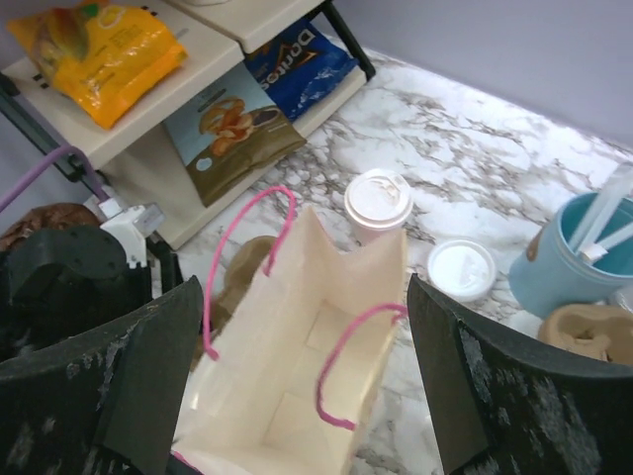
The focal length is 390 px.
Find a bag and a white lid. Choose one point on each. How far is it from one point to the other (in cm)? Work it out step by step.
Bag: pixel (249, 416), depth ≈ 39.1 cm
White lid: pixel (462, 267), depth ≈ 53.9 cm
Offset in the image plane ≈ 30.4 cm
Depth offset = 53.9 - 39.1 = 14.8 cm
Total distance = √(offset in the image plane² + depth offset²) = √(30.4² + 14.8²) = 33.8 cm
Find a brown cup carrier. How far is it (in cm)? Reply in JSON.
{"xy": [596, 332], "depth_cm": 45.7}
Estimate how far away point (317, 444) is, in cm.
47.8
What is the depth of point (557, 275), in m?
0.440
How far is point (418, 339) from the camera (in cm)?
13.3
